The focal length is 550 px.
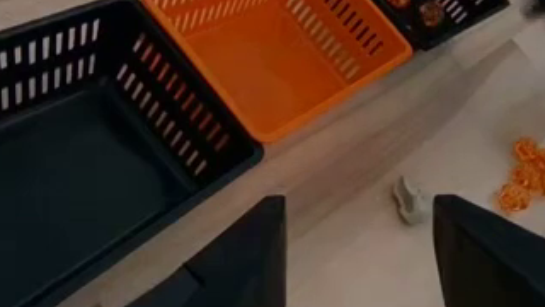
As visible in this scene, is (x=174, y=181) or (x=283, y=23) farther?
(x=283, y=23)

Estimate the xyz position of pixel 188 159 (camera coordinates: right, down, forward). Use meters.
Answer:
(-0.046, 0.003, 0.309)

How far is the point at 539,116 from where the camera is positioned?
500mm

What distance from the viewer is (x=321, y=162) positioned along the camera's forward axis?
36.2 cm

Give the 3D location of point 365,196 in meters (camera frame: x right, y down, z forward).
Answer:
(0.062, 0.029, 0.364)

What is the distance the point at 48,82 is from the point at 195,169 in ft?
0.28

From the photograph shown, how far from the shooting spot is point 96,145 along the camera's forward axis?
301 mm

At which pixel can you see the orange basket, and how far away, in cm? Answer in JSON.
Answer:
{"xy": [273, 26], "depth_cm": 40.2}

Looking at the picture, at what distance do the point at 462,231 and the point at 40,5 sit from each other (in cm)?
31.0

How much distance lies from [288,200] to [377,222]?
0.210 feet

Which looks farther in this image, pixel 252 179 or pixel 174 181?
pixel 252 179

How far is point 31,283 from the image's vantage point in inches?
10.09

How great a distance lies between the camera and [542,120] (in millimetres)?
498

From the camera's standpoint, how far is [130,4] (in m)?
0.28

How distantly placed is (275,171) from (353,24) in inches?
4.81

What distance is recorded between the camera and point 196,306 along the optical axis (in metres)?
0.06

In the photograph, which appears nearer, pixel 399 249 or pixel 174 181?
pixel 174 181

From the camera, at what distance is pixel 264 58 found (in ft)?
1.25
